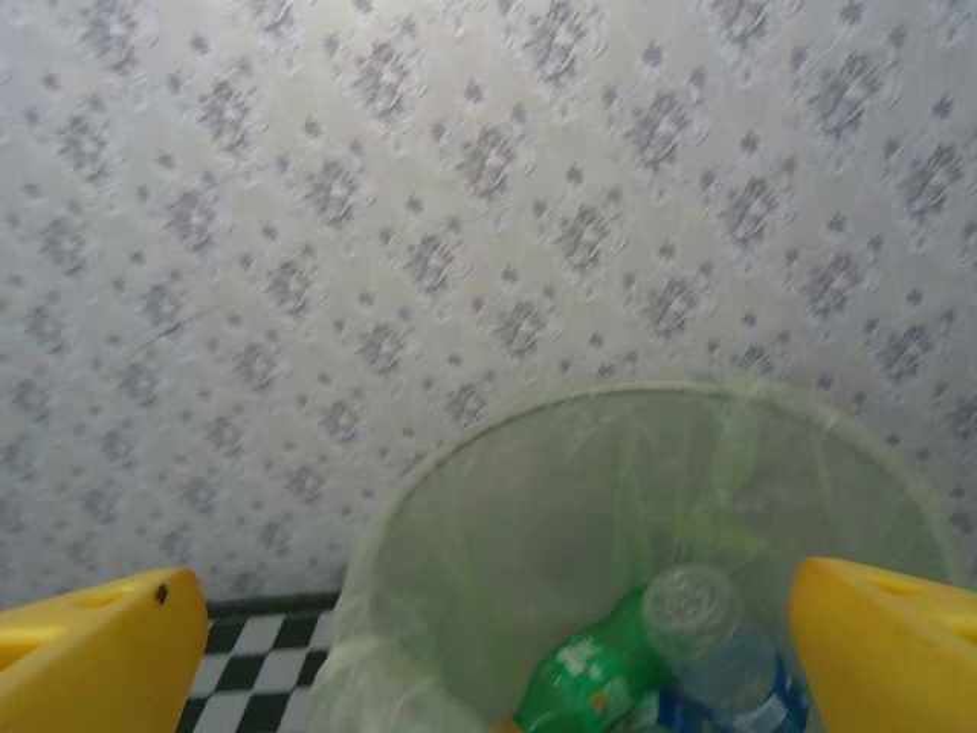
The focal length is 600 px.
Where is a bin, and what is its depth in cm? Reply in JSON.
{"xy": [513, 538], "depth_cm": 40.7}
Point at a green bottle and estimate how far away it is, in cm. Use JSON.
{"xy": [588, 683], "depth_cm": 38.0}
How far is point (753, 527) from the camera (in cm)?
37.5
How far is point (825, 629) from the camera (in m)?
0.08
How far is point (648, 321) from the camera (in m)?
0.46
